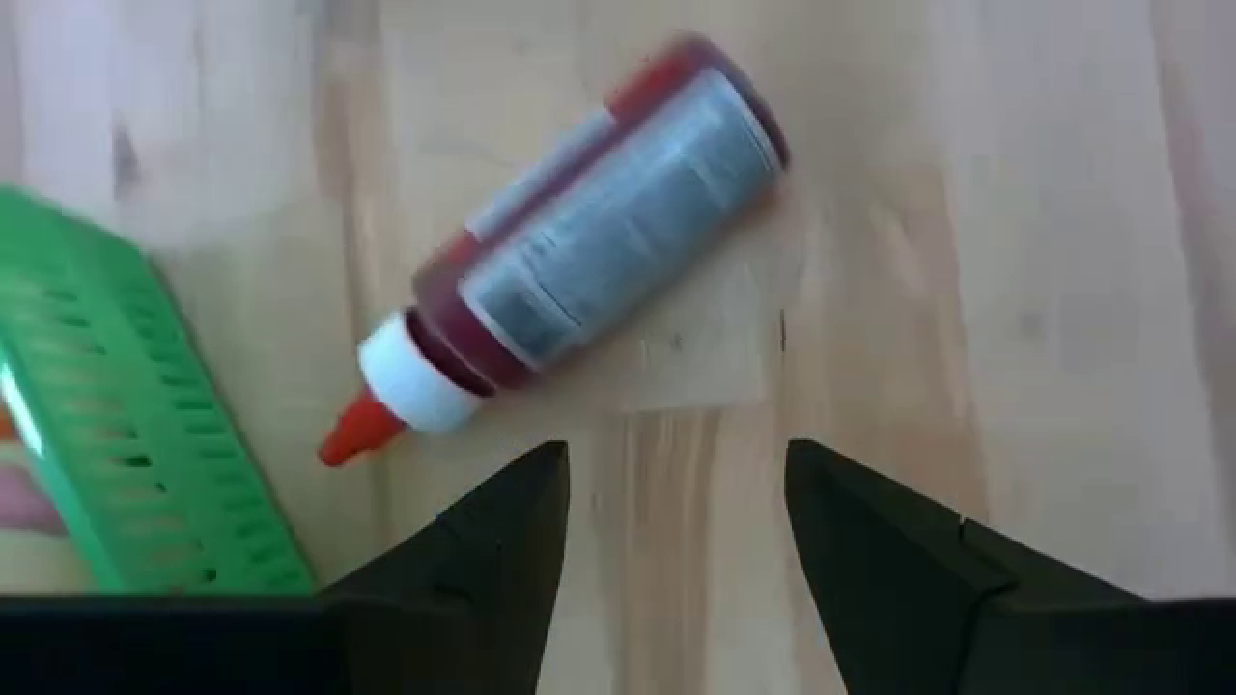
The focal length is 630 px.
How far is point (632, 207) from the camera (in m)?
0.118
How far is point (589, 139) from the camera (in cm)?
12.0
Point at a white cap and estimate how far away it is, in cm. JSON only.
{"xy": [414, 389], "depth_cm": 12.7}
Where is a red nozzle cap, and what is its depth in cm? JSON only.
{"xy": [367, 427], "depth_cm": 14.0}
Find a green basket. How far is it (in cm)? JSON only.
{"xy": [147, 475], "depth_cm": 13.4}
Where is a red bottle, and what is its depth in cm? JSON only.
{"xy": [615, 211], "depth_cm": 11.8}
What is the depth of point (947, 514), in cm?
7.6
